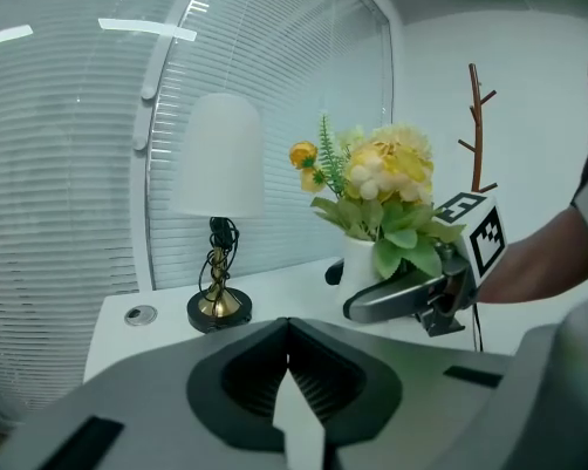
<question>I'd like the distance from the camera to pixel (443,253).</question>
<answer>~140 millimeters</answer>
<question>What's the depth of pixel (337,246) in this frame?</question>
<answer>~746 millimeters</answer>
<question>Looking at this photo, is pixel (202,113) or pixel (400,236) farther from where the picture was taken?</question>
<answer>Pixel (202,113)</answer>
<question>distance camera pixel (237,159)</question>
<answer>~197 millimeters</answer>
